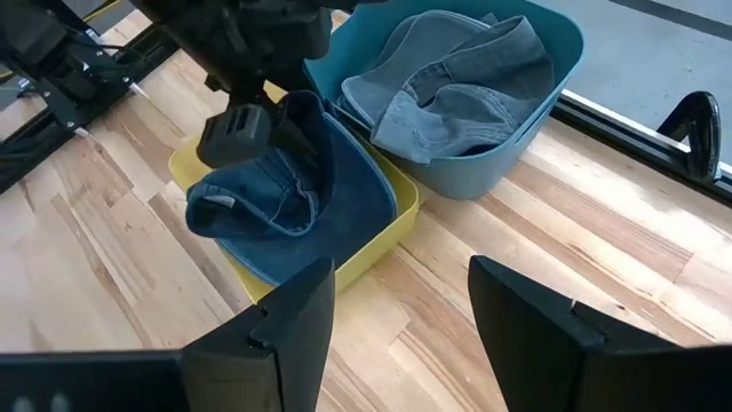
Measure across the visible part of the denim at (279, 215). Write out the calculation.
Physical size ≈ 16.5 cm
Opposite edges: (235, 258), (357, 141)
Apparent size = √((357 - 235)² + (258 - 141)²) = 169 px
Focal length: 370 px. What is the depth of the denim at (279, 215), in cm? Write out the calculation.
Distance = focal length · physical size / apparent size = 370 · 16.5 / 169 = 36.1 cm
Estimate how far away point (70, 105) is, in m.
0.58
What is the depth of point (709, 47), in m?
1.40
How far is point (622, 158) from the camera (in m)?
0.40
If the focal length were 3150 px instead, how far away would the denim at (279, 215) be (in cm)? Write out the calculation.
Distance = focal length · physical size / apparent size = 3150 · 16.5 / 169 = 307.5 cm
